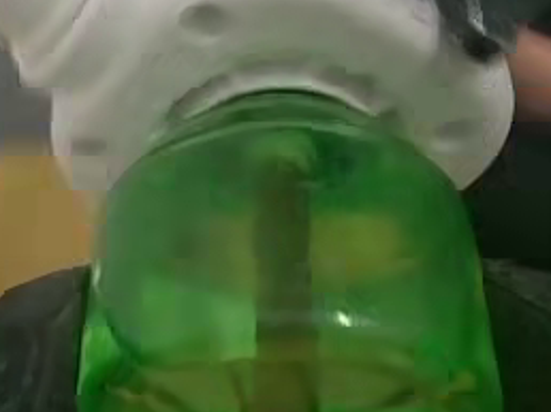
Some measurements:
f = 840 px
Q1. what's the gap in depth from the bottle located at (272, 334) to the point at (445, 161)
Options: 1.6 cm | 1.0 cm | 0.6 cm | 2.8 cm
A1. 2.8 cm

Q2. what's the gap in depth from the point at (374, 287) to the point at (419, 116)
Options: 4.3 cm | 0.4 cm | 2.0 cm | 0.9 cm
A2. 2.0 cm

Q3. Is the point at (56, 393) farther from the camera than the point at (340, 41)?
Options: No | Yes
A3. No

Q4. What is the Euclidean distance between the bottle located at (272, 334) and the point at (419, 116)?
Options: 2.2 cm | 3.6 cm | 1.4 cm | 5.8 cm
A4. 3.6 cm

Q5. Is distance camera to the point at (364, 139) smaller than 5.7 cm?
Options: No | Yes
A5. No

Q6. If I'm looking through this camera, how far away is the point at (58, 361)?
Options: 3.8 cm | 14.7 cm | 7.4 cm | 29.0 cm
A6. 7.4 cm

